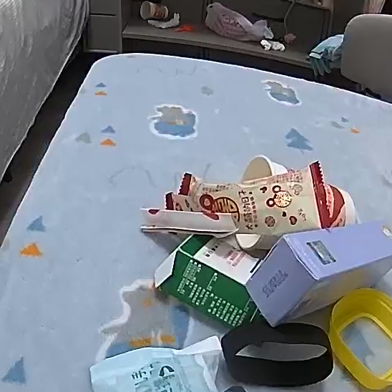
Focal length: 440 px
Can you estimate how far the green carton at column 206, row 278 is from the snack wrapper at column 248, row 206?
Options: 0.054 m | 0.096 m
0.054 m
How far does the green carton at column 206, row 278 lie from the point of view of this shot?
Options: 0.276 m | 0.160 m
0.276 m
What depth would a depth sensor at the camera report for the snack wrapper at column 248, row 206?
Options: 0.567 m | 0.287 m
0.287 m
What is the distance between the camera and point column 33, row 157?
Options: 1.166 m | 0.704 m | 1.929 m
1.166 m
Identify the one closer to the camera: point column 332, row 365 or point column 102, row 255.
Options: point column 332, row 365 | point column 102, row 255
point column 332, row 365
